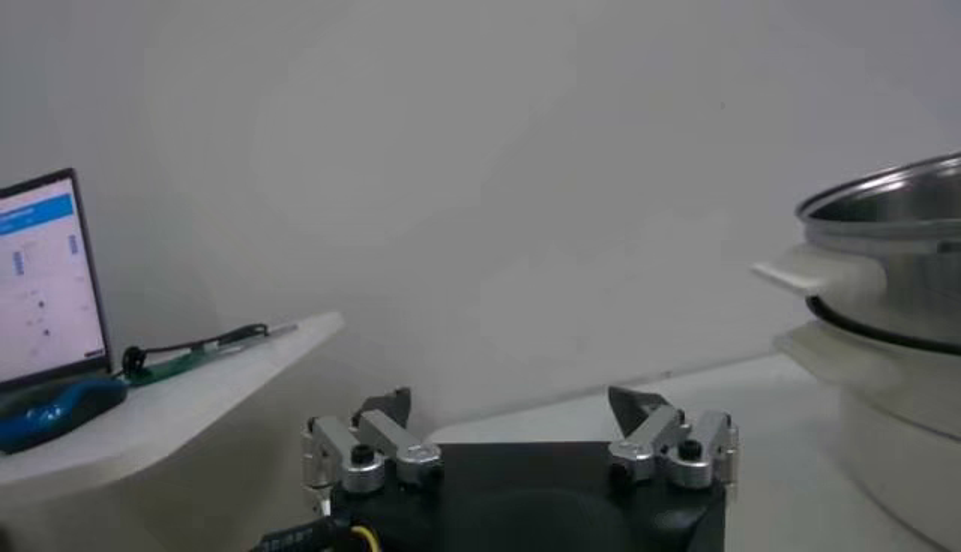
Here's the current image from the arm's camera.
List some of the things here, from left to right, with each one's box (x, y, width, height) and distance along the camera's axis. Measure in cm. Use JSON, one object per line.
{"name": "blue computer mouse", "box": [0, 378, 128, 76], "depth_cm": 38.6}
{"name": "laptop", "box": [0, 170, 111, 224], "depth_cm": 61.4}
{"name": "black cable", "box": [122, 324, 147, 51], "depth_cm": 51.2}
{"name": "metal steamer pot", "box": [754, 153, 207, 201], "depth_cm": 28.6}
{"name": "black cable", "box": [806, 297, 155, 59], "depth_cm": 36.3}

